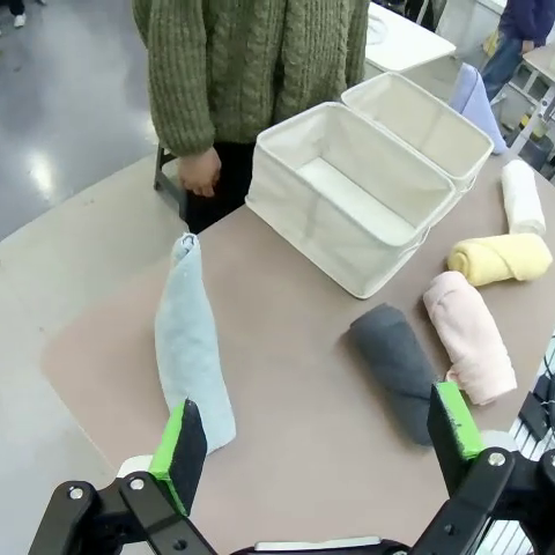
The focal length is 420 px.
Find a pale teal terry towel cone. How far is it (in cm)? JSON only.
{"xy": [186, 346], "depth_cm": 44.6}
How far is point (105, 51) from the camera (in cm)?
247.7
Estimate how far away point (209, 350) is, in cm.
46.1
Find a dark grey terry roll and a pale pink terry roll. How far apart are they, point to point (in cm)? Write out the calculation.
Dark grey terry roll: pixel (382, 334), depth: about 54.9 cm
Pale pink terry roll: pixel (482, 370), depth: about 55.2 cm
Difference in the image plane: about 17.1 cm
Depth difference = 55.2 - 54.9 = 0.3 cm
Straight-line distance = sqrt(difference in the image plane^2 + depth difference^2) = sqrt(17.1^2 + 0.3^2) = 17.1 cm
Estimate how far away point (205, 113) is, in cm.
73.4
